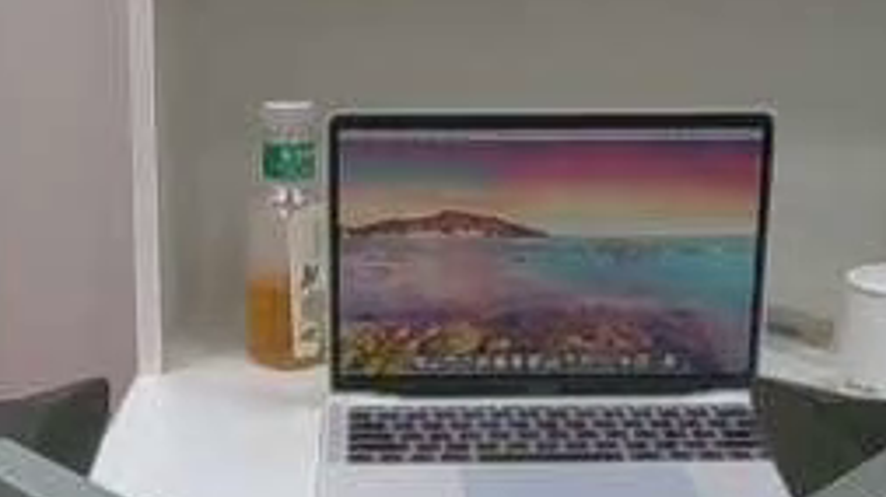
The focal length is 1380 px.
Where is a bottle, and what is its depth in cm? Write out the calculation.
Pixel: (281, 218)
Opposite edges: (287, 103), (287, 369)
Apparent size = 369 - 103 = 266 px
Real size ≈ 20.3 cm
Distance = focal length × real size / apparent size = 1380 × 20.3 / 266 = 105.3 cm
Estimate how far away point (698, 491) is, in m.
0.801
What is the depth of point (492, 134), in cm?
92.0
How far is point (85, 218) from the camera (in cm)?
128.6
